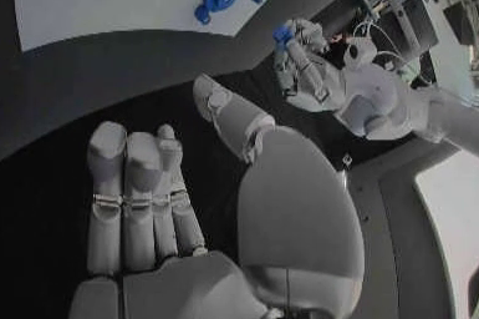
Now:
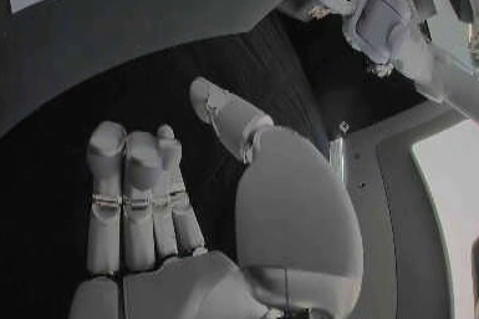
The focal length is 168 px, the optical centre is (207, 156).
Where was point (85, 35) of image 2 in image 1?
[95, 73]
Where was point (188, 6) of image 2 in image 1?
[194, 49]
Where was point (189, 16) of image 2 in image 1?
[195, 58]
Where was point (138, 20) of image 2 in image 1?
[146, 62]
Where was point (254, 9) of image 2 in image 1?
[258, 49]
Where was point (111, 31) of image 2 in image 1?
[120, 71]
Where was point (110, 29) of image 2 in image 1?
[118, 69]
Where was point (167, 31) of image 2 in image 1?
[173, 71]
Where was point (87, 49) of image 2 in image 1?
[97, 85]
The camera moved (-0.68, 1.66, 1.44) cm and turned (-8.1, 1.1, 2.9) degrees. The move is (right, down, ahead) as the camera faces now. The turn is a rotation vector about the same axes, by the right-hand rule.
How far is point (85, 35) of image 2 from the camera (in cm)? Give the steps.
In image 1: (95, 73)
Lens distortion: too large to triangulate
Depth by eye ~ 16.9 cm
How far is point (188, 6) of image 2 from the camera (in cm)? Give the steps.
In image 1: (194, 49)
Lens distortion: too large to triangulate
Depth by eye ~ 28.7 cm
